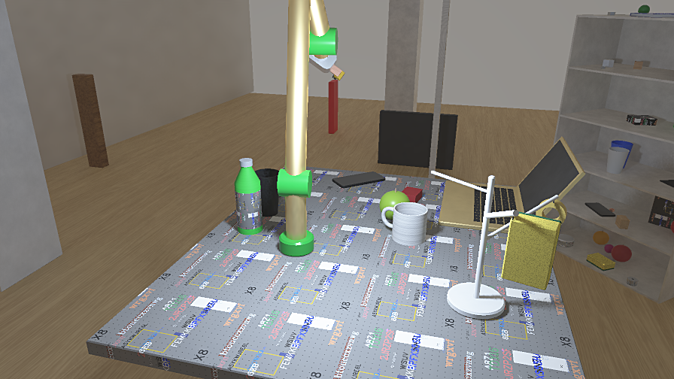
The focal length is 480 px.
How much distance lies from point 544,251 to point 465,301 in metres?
0.231

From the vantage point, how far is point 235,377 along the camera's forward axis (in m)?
0.751

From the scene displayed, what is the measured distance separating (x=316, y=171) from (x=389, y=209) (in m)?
0.500

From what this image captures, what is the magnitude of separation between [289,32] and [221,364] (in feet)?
2.133

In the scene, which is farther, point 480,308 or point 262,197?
point 262,197

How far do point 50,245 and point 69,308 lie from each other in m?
0.462

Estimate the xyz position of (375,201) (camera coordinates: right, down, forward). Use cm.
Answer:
(11.1, 3.3, 138.0)

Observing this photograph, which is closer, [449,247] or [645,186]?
[449,247]

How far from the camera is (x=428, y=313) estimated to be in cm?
89.0

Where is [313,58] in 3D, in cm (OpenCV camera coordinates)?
(-6.0, -33.0, 121.2)

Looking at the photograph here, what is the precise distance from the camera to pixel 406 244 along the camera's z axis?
113.2 cm

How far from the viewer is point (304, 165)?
3.399ft

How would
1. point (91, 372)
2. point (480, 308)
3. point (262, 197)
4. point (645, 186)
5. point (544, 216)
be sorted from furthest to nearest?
point (645, 186) → point (91, 372) → point (262, 197) → point (544, 216) → point (480, 308)

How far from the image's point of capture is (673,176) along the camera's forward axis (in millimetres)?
2081

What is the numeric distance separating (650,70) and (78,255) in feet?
8.815

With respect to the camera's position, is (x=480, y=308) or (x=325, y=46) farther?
(x=325, y=46)

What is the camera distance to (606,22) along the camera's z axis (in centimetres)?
215.6

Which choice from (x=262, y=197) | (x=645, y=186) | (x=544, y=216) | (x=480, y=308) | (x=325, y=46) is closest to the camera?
(x=480, y=308)

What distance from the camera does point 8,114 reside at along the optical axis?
76.36 inches

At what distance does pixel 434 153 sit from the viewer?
8.869 feet

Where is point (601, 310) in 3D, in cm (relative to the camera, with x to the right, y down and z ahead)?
(104.7, 47.8, 191.1)

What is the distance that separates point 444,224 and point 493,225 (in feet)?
0.394

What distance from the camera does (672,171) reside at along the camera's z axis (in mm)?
2123
